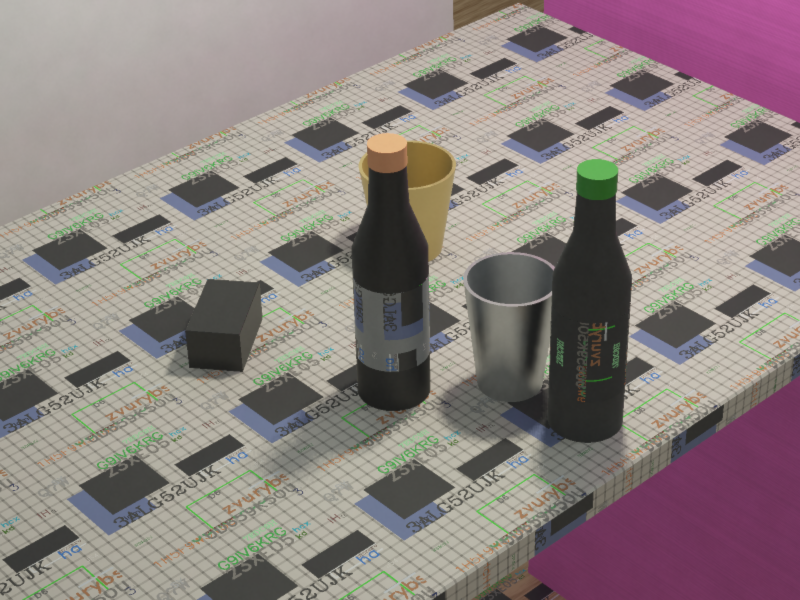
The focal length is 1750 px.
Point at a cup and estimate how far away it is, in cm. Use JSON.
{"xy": [509, 327], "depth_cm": 136.7}
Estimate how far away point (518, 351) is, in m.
1.384
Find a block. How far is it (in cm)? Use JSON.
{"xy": [224, 325], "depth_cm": 145.0}
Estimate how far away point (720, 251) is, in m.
1.596
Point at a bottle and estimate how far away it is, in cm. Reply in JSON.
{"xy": [391, 286], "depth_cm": 134.5}
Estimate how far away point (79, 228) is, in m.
1.652
